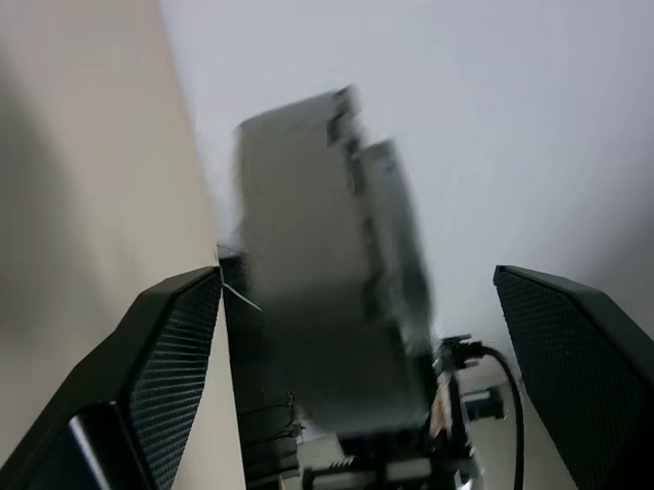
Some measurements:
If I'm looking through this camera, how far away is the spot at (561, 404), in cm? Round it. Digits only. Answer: 7
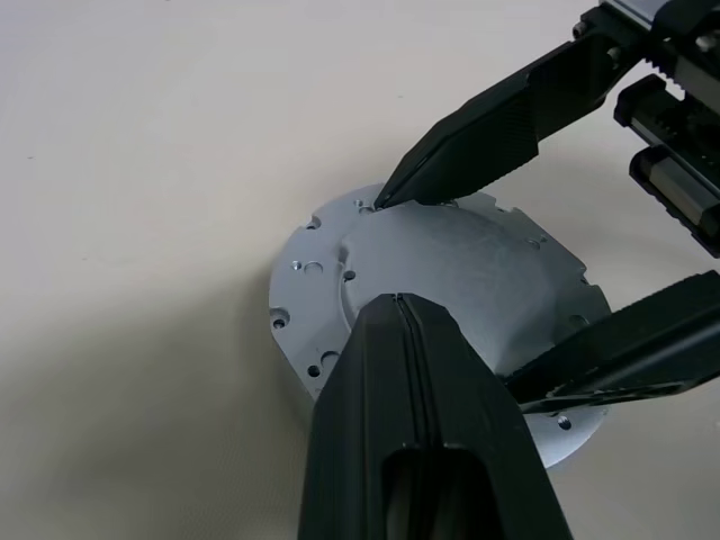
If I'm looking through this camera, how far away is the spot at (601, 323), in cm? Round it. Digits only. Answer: 9
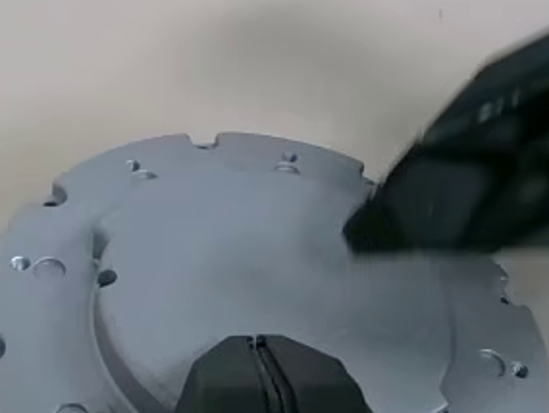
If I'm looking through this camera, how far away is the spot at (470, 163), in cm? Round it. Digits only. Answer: 12
